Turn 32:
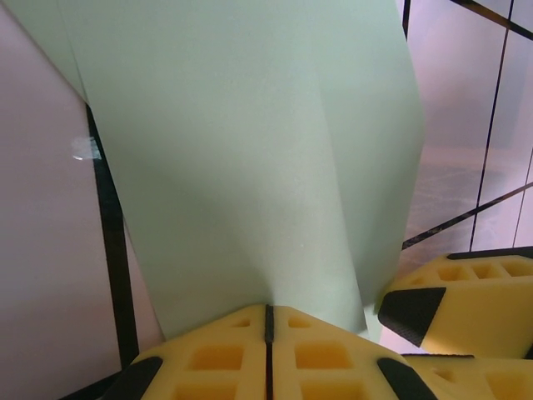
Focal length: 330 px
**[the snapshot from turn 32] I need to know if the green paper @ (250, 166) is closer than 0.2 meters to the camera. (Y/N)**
Y.

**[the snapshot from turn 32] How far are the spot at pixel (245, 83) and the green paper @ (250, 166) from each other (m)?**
Roughly 0.020 meters.

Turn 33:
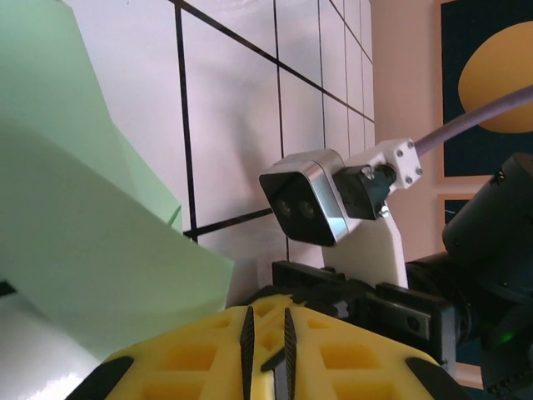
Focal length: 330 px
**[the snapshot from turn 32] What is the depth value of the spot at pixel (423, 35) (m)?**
Roughly 0.120 meters.

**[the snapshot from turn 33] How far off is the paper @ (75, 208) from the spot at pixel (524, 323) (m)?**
Roughly 0.229 meters.

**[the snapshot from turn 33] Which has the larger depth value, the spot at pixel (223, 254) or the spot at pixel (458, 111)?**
The spot at pixel (458, 111).

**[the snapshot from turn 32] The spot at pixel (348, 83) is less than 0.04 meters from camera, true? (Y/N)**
N.

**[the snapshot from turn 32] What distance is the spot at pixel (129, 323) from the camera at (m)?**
Roughly 0.070 meters.

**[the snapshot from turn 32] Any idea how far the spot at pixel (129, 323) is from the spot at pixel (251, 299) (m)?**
Roughly 0.033 meters.

